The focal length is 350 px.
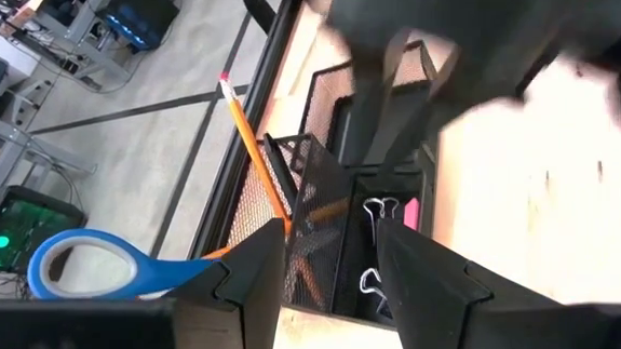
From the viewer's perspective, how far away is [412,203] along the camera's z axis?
0.24 m

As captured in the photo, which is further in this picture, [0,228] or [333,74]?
[0,228]

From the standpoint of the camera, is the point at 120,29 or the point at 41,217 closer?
the point at 41,217

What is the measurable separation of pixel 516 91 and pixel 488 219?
5.48 inches

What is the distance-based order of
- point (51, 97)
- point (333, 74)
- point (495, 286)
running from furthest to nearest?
1. point (51, 97)
2. point (333, 74)
3. point (495, 286)

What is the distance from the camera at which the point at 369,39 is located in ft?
0.42

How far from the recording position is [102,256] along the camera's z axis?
2.03 metres

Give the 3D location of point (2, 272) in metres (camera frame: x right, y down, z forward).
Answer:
(-1.808, 0.577, 1.984)

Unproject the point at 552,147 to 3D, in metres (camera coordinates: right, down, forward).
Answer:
(0.162, -0.018, 0.236)

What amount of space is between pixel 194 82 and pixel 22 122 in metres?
3.49

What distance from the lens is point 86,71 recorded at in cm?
314.7

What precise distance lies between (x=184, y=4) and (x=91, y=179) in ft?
5.81

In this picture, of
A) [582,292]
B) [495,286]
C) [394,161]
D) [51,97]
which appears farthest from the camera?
[51,97]

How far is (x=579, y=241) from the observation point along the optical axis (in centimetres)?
20.6

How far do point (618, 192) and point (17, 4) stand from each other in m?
3.70

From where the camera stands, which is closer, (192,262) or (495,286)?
(495,286)

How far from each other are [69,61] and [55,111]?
1.08m

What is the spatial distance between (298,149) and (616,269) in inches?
7.50

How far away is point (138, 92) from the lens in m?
2.84

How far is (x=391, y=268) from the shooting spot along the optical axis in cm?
9.3

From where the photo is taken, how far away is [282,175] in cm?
22.9

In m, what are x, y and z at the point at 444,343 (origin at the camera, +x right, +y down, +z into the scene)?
(0.026, 0.033, 0.068)

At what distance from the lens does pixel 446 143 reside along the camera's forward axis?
0.913 ft
